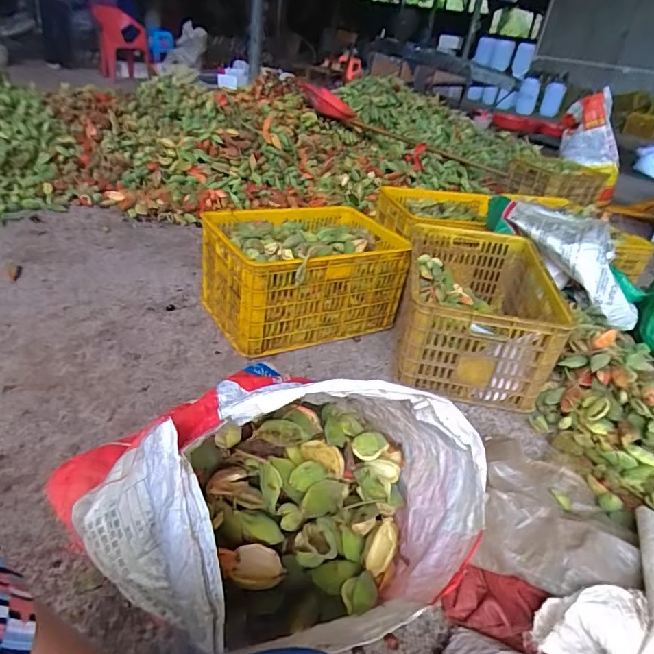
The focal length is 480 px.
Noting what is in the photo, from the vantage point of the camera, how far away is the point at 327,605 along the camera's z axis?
0.65 meters

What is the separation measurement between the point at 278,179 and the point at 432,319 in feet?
5.54

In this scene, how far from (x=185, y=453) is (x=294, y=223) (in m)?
1.16

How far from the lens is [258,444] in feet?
2.34

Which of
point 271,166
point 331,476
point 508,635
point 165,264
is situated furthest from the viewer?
point 271,166

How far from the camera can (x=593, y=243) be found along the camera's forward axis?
1.64 m

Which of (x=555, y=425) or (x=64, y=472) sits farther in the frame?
(x=555, y=425)

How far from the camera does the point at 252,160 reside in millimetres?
2722

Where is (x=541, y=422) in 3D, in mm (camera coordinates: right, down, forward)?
(626, 278, 1394)

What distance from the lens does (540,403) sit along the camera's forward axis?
1407 millimetres

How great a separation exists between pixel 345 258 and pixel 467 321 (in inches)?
16.21

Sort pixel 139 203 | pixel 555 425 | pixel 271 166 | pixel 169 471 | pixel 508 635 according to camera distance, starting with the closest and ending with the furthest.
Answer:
pixel 169 471, pixel 508 635, pixel 555 425, pixel 139 203, pixel 271 166

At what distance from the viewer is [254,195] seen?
2.56 metres

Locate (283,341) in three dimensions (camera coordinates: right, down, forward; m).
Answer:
(-0.136, 0.044, 1.490)

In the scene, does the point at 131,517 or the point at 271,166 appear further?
the point at 271,166

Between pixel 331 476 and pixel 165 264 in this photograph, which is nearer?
pixel 331 476

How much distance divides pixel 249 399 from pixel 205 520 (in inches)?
6.01

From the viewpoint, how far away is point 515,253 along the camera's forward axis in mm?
1782

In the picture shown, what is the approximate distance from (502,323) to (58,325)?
132.4cm

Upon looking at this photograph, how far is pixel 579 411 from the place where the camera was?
132.8 cm

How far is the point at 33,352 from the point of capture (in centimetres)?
135.5

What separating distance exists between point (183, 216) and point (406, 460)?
1961mm

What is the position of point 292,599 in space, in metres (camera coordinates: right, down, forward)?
(-0.048, 0.374, 0.656)
